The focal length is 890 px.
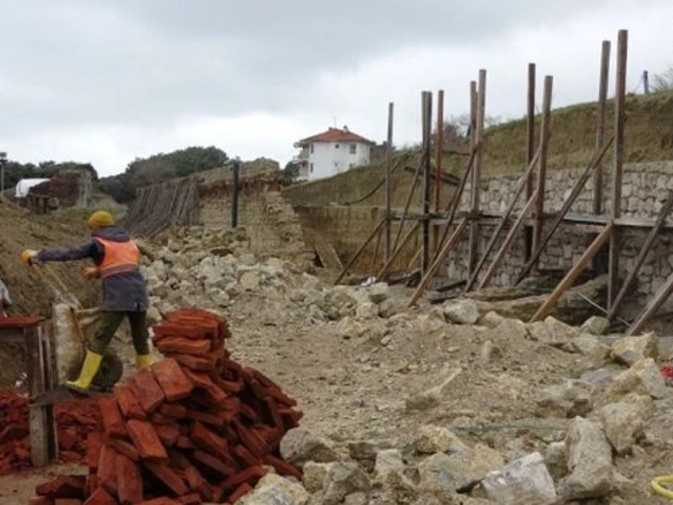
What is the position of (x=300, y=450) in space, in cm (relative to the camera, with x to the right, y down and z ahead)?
(-21, 116, 517)

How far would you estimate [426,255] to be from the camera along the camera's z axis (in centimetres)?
1823

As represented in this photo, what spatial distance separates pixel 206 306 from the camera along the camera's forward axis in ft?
44.6

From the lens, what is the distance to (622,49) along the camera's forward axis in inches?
469

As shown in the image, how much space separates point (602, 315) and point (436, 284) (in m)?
6.79

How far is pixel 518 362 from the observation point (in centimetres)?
874

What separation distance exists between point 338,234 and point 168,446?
68.8 ft

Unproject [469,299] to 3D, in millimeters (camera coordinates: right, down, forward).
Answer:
(1861, 663, 12556)

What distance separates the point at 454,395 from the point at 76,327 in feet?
9.96

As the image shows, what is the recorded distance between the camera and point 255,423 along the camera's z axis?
5.34 m

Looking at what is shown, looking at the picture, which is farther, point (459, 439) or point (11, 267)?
point (11, 267)

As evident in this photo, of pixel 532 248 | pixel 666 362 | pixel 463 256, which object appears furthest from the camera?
pixel 463 256

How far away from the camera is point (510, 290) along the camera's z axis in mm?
13856

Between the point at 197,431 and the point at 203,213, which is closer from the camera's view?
the point at 197,431

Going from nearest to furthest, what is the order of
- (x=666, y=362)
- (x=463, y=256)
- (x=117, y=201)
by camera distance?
(x=666, y=362) < (x=463, y=256) < (x=117, y=201)

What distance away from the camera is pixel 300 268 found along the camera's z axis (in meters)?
19.5

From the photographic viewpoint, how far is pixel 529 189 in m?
14.7

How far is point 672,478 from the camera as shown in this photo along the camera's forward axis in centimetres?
439

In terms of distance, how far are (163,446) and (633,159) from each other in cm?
1355

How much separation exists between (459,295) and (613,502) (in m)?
10.9

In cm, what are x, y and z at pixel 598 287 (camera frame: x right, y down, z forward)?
(381, 51, 1311)

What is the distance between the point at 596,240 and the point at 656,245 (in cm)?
138

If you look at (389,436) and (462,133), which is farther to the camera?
(462,133)
